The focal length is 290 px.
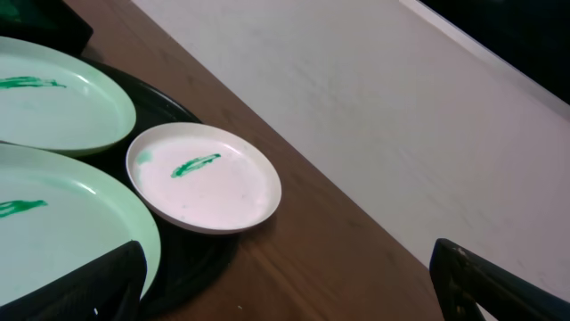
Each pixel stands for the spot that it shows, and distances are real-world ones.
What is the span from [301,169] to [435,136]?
0.26 m

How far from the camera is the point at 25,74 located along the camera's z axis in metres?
0.33

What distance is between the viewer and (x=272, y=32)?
2.019 feet

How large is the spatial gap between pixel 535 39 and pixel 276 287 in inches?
21.84

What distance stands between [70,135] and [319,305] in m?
0.34

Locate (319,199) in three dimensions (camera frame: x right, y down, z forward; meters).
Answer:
(0.070, 0.075, 0.546)

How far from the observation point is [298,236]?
0.42m

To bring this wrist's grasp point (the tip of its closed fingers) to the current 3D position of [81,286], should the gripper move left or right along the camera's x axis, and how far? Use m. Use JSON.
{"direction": "left", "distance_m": 0.047}

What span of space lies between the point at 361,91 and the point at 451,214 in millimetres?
298

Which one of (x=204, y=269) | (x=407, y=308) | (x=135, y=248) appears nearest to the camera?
(x=135, y=248)

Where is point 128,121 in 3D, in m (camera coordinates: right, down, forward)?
(-0.188, -0.046, 0.353)

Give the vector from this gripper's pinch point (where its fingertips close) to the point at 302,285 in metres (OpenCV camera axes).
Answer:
(0.024, 0.119, 0.256)

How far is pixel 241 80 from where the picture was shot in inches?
26.39

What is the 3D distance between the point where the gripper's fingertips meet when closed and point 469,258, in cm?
5.5

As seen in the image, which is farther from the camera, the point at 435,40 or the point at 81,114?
the point at 435,40

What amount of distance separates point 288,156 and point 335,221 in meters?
0.17

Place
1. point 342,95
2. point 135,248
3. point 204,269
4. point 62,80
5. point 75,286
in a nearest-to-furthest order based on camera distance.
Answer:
point 75,286 → point 135,248 → point 204,269 → point 62,80 → point 342,95

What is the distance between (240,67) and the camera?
26.12 inches

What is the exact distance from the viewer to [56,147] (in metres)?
0.28

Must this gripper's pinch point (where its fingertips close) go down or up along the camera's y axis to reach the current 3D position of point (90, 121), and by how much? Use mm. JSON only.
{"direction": "up", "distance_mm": 79}

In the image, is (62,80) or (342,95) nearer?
(62,80)

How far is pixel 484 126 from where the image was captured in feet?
1.66

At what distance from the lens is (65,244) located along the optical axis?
0.22 m

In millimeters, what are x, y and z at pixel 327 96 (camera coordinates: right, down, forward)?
(93, -130, 600)

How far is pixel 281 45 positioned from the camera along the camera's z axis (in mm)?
614

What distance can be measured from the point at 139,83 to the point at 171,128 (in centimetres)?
11.4

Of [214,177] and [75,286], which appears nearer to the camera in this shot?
[75,286]
